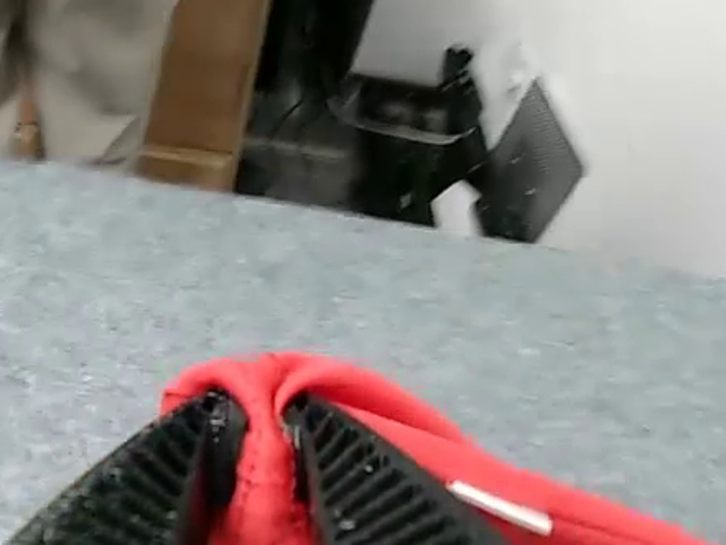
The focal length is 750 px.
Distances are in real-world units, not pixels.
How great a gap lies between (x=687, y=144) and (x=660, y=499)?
0.53 metres

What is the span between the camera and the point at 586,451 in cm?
49.2

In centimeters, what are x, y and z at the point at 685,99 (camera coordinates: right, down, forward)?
(35.9, -19.4, 88.2)

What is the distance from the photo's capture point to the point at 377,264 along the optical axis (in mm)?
576

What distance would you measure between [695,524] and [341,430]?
0.42m

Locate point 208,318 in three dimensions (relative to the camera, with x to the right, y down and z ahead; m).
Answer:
(-0.106, 0.032, 0.505)

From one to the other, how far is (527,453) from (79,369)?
0.28m

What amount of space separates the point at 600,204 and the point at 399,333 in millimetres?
593

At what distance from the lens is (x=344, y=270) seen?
1.853ft

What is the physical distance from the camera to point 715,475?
19.70 inches

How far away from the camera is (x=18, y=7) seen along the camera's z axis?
73.0cm

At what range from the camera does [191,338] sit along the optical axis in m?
0.49

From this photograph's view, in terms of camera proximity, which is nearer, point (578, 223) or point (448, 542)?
point (448, 542)

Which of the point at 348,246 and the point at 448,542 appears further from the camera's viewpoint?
the point at 348,246

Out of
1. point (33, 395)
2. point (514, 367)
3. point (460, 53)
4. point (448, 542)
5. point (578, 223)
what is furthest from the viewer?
point (460, 53)

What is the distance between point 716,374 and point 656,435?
0.287 feet

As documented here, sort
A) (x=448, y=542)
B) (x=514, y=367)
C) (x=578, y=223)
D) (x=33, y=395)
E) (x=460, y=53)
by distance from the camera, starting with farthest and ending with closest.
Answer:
(x=460, y=53) → (x=578, y=223) → (x=514, y=367) → (x=33, y=395) → (x=448, y=542)

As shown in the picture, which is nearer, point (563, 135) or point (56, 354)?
point (56, 354)

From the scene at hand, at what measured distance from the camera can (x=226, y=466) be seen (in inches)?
4.92

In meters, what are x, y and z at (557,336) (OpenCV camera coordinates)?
(0.140, 0.046, 0.559)

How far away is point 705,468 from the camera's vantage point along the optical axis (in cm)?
50.3

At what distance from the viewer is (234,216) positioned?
58.3 cm

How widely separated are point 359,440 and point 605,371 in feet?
1.52
